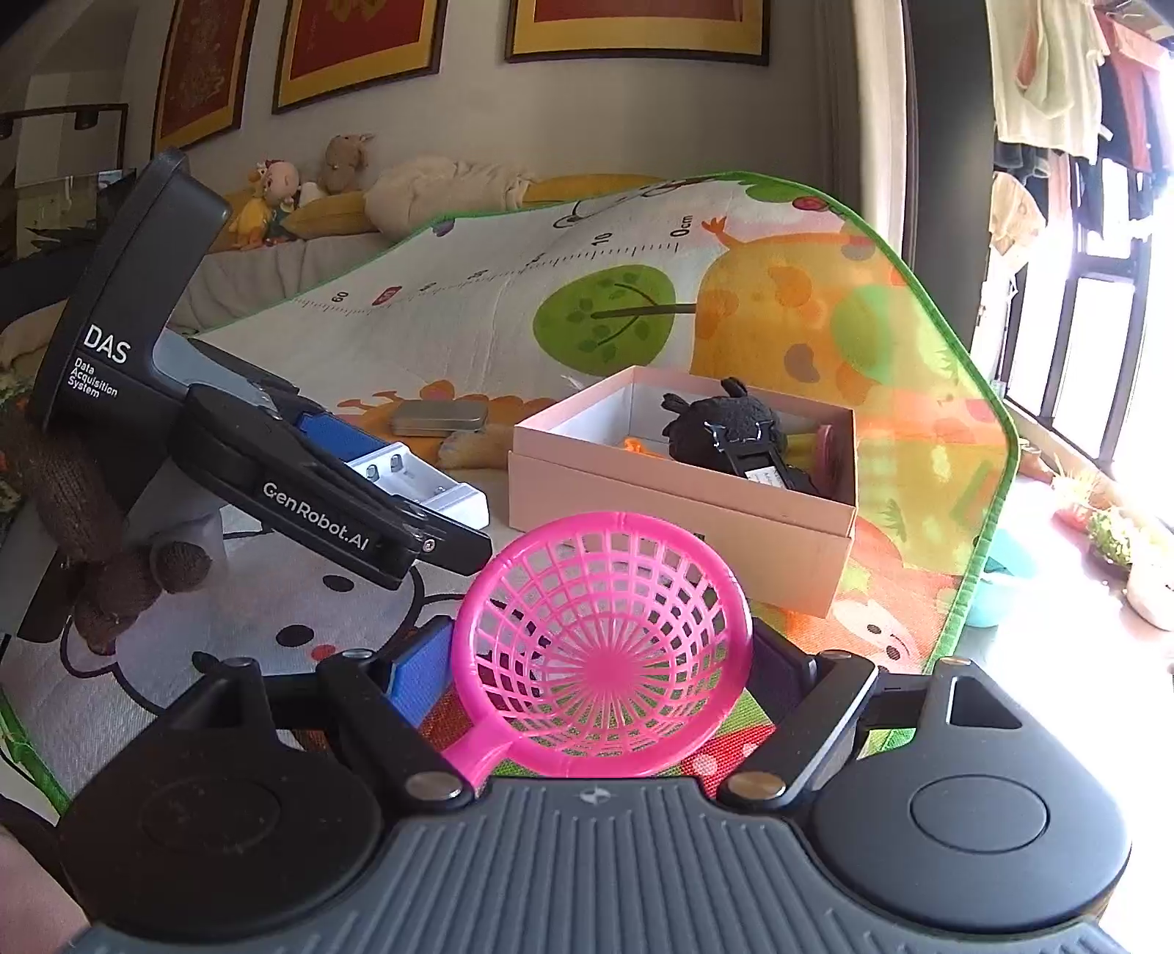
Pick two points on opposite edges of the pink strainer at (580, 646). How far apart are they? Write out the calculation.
Physical size ≈ 7.3 cm
Edge pixels: (450, 654), (752, 636)
Size in pixels = √((752 − 450)² + (654 − 636)²) = 303 px
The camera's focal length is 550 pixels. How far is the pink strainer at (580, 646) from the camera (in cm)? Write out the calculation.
Depth = focal length × physical size / size in pixels = 550 × 7.3 / 303 = 13.3 cm
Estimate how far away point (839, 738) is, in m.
0.07
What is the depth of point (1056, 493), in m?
1.74
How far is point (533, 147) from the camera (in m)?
1.23
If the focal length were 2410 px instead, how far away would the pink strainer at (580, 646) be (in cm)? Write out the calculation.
Depth = focal length × physical size / size in pixels = 2410 × 7.3 / 303 = 58.1 cm
